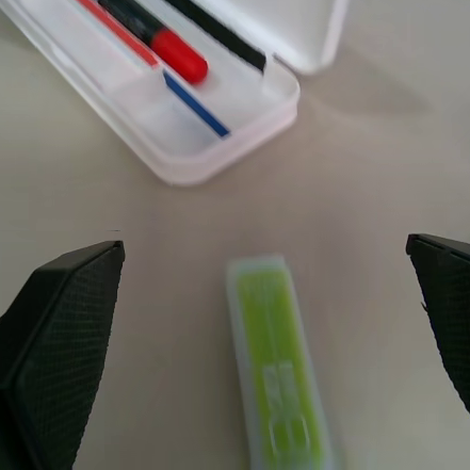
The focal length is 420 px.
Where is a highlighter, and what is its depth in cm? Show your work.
Position in the image: (278, 368)
Edges: (239, 371), (310, 361)
Size in pixels = √((310 − 239)² + (371 − 361)²) = 72 px
True size ≈ 2.7 cm
Depth = focal length × true size / size in pixels = 420 × 2.7 / 72 = 15.8 cm
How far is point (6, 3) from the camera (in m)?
0.258
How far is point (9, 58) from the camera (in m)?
0.247
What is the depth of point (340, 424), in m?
0.144
